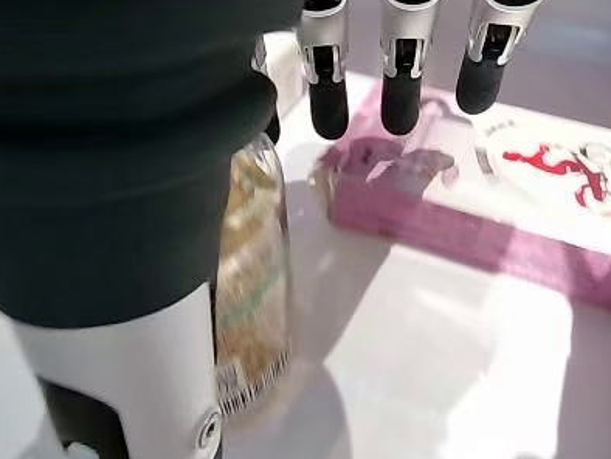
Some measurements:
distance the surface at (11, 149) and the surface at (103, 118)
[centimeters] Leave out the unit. 0.8
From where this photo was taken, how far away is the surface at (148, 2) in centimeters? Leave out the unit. 4.3
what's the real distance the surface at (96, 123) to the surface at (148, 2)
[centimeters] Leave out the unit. 1.2
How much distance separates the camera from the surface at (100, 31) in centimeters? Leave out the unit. 4.2
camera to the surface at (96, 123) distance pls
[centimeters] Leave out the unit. 4.7
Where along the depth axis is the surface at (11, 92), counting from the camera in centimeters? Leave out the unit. 4.5
